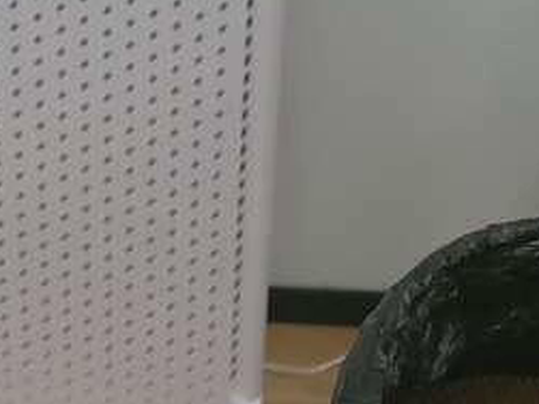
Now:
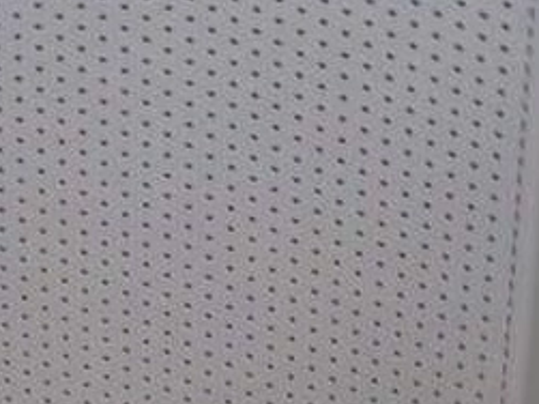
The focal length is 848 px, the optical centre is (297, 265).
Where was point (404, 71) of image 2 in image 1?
out of view
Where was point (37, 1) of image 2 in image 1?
out of view
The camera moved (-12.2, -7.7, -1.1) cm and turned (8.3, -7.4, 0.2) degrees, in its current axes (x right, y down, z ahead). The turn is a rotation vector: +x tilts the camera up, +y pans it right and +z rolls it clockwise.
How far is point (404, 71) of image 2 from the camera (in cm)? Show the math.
Same point in image 1: out of view, so can't triangulate
Depth: about 63.4 cm
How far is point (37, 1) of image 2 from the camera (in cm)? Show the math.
Same point in image 1: out of view, so can't triangulate
Depth: about 64.5 cm
